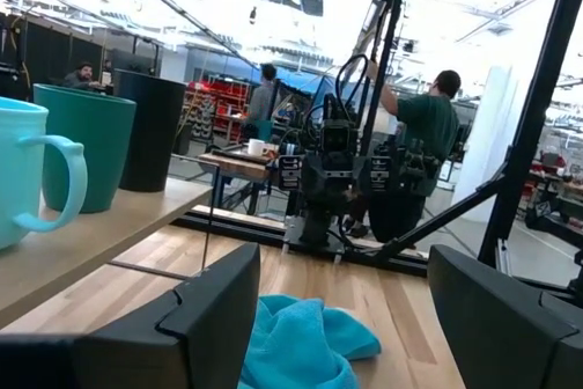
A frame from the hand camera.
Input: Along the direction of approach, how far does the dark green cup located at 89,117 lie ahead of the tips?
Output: Approximately 20.9 centimetres
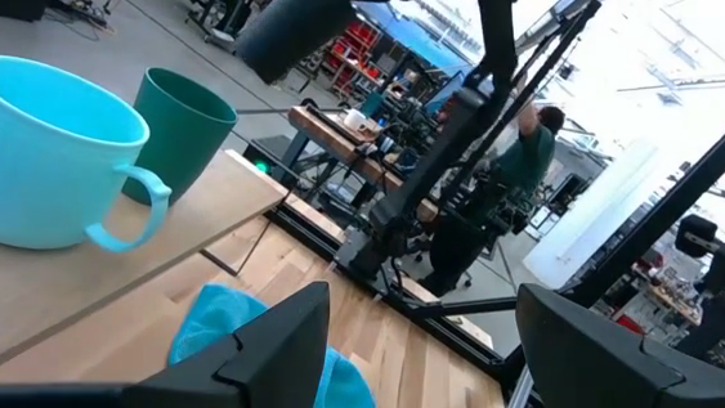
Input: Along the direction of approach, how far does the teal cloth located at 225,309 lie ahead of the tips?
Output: Approximately 33.7 centimetres
